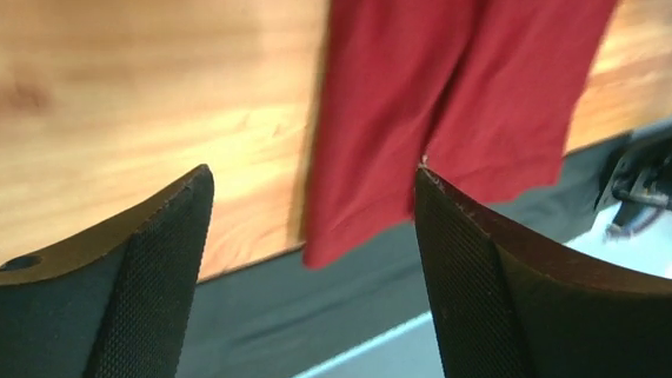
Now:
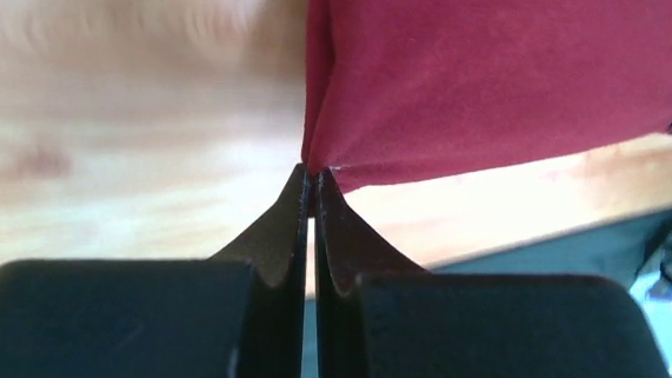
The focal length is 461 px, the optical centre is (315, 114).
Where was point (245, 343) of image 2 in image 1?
on the gripper
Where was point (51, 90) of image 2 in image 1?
[26, 14]
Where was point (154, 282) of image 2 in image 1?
on the gripper
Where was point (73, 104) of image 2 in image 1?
[49, 29]
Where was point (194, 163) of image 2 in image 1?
[172, 93]
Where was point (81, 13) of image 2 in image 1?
out of view
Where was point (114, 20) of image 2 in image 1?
out of view
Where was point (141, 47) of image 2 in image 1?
out of view
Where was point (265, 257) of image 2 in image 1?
on the gripper
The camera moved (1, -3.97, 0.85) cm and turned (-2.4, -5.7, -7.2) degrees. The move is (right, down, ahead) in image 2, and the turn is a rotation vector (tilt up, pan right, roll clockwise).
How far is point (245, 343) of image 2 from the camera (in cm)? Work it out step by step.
Same point in image 1: it moves with the camera, so can't triangulate
Depth ≈ 3.4 cm
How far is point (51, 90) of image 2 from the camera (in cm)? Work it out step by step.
Same point in image 1: (26, 14)
Lens distortion: small
With the camera's turn undone = (26, 14) rotated by (2.4, 5.7, 7.2) degrees = (98, -32)
Shift in y = -32 − 90 = -122 px
Pixels from centre = -32 − 114 = -146 px
Depth = (focal length × move down − pixels from centre × move ahead) ÷ shift = (461 × (-3.97) − (-146) × 0.85) ÷ (-122) = (-1830.17 − (-124.1)) ÷ (-122) = -1706.07 ÷ (-122) = 14.0 cm
